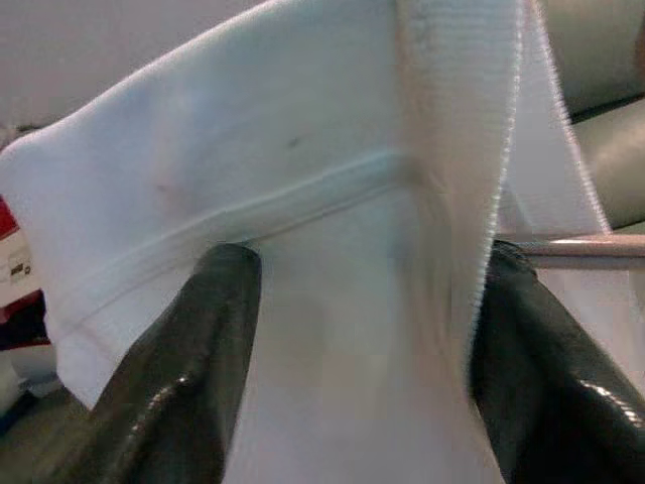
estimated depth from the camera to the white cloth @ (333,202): 97 millimeters
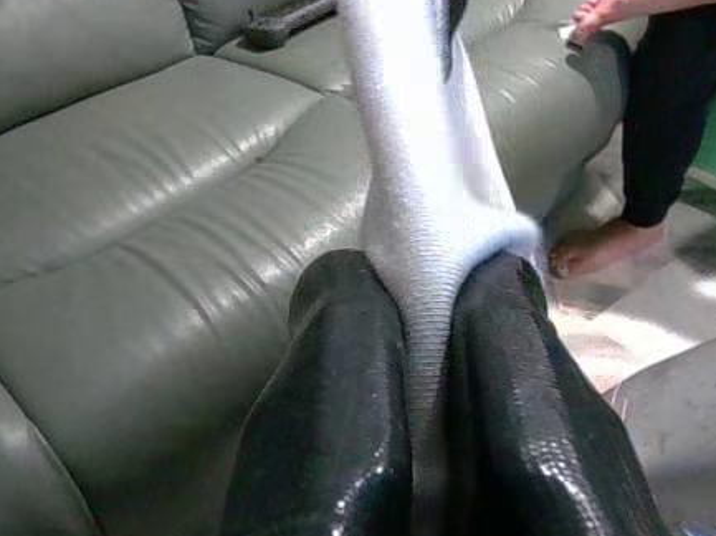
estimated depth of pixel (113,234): 724 millimeters
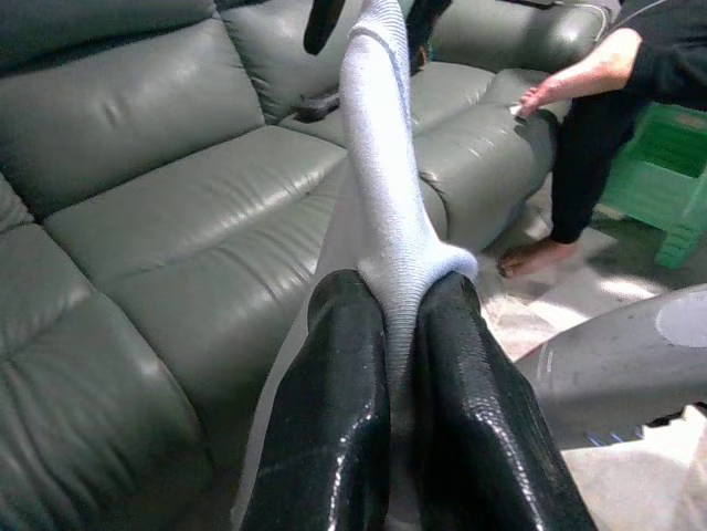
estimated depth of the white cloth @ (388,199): 84 millimeters
